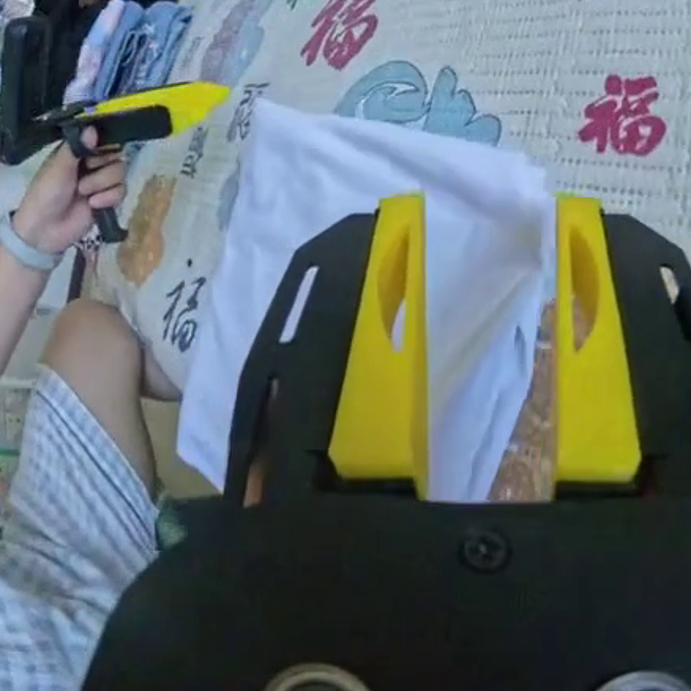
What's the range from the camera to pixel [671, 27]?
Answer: Approximately 11.6 cm.
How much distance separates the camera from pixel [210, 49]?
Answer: Approximately 46.6 cm.
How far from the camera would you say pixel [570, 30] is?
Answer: Approximately 15.0 cm.
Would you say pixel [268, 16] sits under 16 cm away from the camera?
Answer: No.
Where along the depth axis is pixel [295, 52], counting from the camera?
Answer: Approximately 31.9 cm.
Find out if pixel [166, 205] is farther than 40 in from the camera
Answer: No.
